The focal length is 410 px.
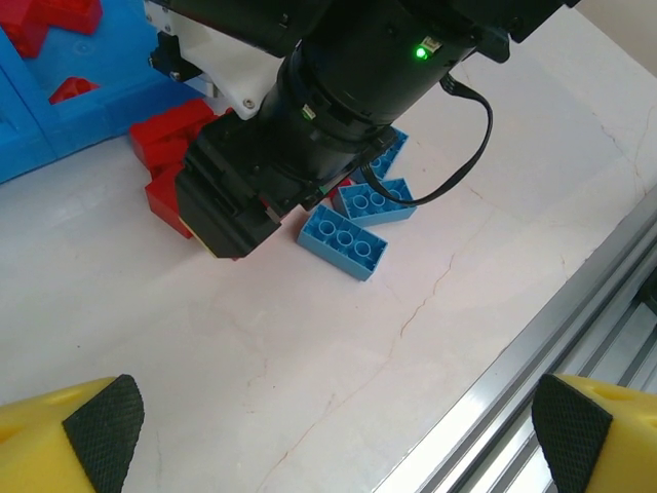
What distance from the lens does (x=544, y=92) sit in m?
0.502

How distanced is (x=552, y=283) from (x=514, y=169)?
0.128m

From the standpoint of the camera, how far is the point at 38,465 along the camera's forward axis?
6.4 centimetres

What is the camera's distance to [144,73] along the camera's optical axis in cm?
29.5

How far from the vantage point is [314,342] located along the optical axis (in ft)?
0.970

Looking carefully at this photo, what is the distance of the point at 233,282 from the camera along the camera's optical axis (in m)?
0.300

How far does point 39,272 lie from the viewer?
0.270m

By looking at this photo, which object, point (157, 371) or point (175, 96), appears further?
point (175, 96)

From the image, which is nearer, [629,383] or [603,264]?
[629,383]

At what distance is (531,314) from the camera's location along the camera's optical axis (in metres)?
0.354

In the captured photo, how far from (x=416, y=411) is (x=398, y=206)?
0.162 m

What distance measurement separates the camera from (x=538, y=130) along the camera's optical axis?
465 millimetres

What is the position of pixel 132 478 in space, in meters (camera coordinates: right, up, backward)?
(-0.115, -0.136, -0.235)

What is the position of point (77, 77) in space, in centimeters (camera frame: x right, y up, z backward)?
(-20.1, 13.5, -31.9)

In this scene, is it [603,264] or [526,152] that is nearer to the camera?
[603,264]

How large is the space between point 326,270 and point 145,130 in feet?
0.571

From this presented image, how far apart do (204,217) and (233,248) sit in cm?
2.3

